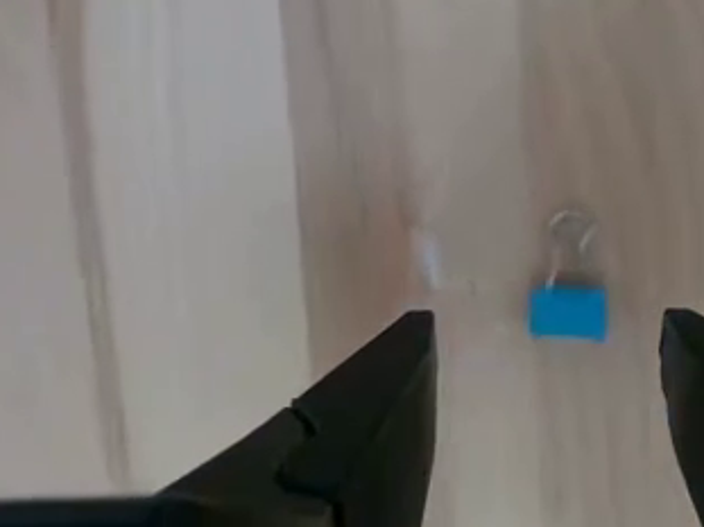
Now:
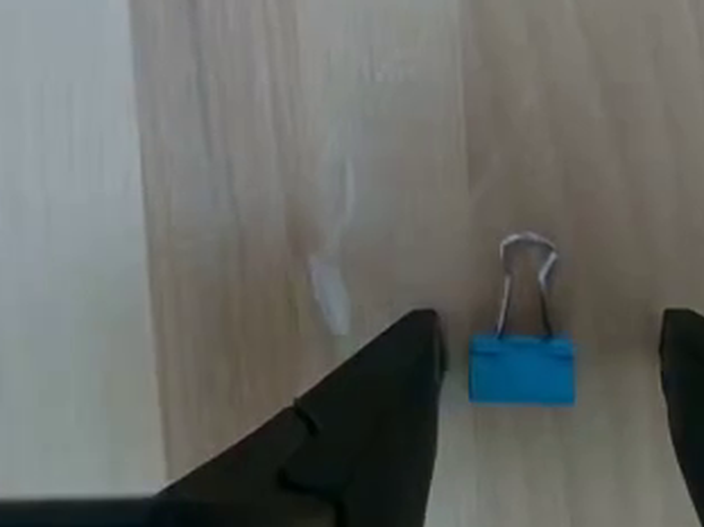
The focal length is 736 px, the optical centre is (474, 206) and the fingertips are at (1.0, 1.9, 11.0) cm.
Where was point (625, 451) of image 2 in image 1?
[647, 375]
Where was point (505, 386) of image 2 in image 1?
[557, 325]
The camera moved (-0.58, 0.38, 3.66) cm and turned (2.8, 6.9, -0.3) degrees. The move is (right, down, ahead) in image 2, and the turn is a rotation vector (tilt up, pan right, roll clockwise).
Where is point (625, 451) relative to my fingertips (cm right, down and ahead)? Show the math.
Same point in image 1: (647, 375)
Lens distortion: small
Corrected for the turn = (647, 375) rotated by (-2.8, -6.9, 0.3) degrees = (556, 410)
Shift in x = 556 - 625 = -69 px
Pixels from centre = 556 - 474 = 82 px
Depth = (focal length * move right - pixels from centre * move ahead) / shift = (736 * (-0.58) - 82 * 3.66) / (-69) = (-426.88 - 300.12) / (-69) = -727 / (-69) = 10.5 cm
Right of the camera = (x - centre x) * depth / focal length = (625 - 474) * 10.5 / 736 = 2.2 cm
Down from the camera = (y - centre y) * depth / focal length = (451 - 206) * 10.5 / 736 = 3.5 cm
From the fingertips = (right, down, depth) - fingertips = (2.2, 3.5, 10.5) - (1.0, 1.9, 11.0) = (1.2, 1.6, -0.5) cm
Would the fingertips close on that exact spot? maybe
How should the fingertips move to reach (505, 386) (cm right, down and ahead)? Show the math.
Same point in image 1: (557, 325)
Lens distortion: small
Corrected for the turn = (557, 325) rotated by (-2.8, -6.9, 0.3) degrees = (468, 362)
Shift in x = 468 - 505 = -37 px
Pixels from centre = 468 - 474 = -6 px
Depth = (focal length * move right - pixels from centre * move ahead) / shift = (736 * (-0.58) - (-6) * 3.66) / (-37) = (-426.88 - (-21.96)) / (-37) = -404.92 / (-37) = 10.9 cm
Right of the camera = (x - centre x) * depth / focal length = (505 - 474) * 10.9 / 736 = 0.5 cm
Down from the camera = (y - centre y) * depth / focal length = (386 - 206) * 10.9 / 736 = 2.7 cm
From the fingertips = (right, down, depth) - fingertips = (0.5, 2.7, 10.9) - (1.0, 1.9, 11.0) = (-0.5, 0.8, -0.1) cm
Would the fingertips close on that exact spot? yes
